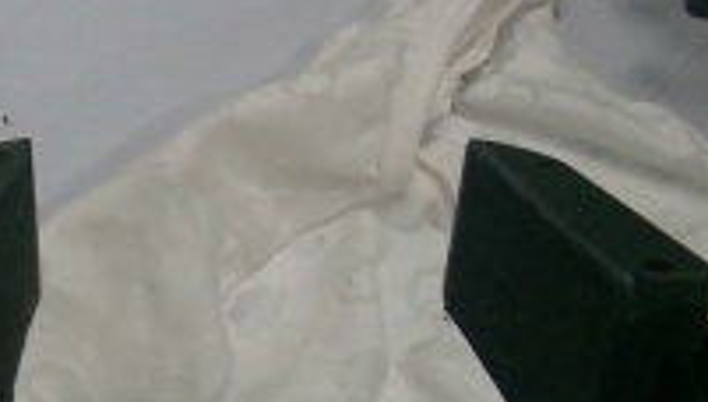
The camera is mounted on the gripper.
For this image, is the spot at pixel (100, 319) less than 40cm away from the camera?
Yep.
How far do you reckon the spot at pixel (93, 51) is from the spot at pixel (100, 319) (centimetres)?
Approximately 10.2cm.
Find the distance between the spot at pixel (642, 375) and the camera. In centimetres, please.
Approximately 8.9cm.
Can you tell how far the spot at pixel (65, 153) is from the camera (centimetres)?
Approximately 23.2cm.
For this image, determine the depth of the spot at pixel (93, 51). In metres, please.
Approximately 0.258m.
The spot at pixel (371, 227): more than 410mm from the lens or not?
Nope.
